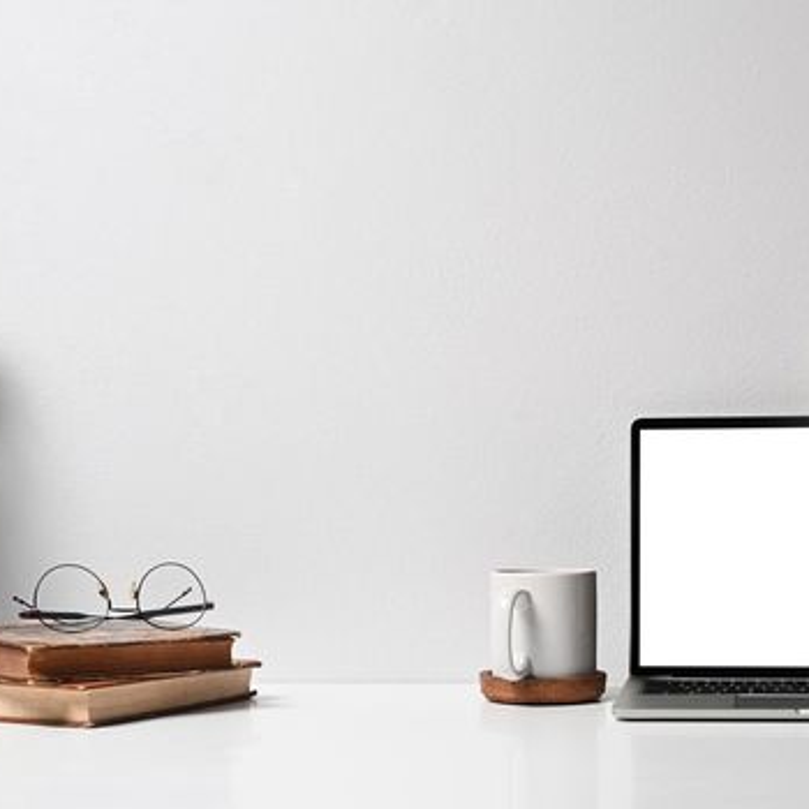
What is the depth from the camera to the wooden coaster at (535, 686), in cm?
239.3
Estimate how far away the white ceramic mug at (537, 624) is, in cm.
240.3
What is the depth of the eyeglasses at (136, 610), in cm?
256.5
